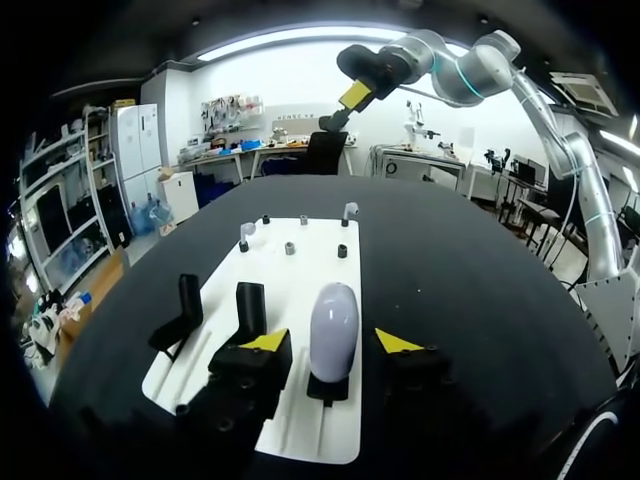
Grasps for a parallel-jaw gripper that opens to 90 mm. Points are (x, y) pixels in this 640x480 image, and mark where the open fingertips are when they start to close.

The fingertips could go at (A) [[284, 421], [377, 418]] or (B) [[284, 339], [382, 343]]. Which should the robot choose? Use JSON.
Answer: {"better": "B", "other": "misses"}

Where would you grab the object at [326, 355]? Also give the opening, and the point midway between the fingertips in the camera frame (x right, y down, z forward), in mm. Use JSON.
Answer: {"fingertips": [[291, 348], [373, 350]], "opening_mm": 46, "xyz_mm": [-1, 55, 109]}

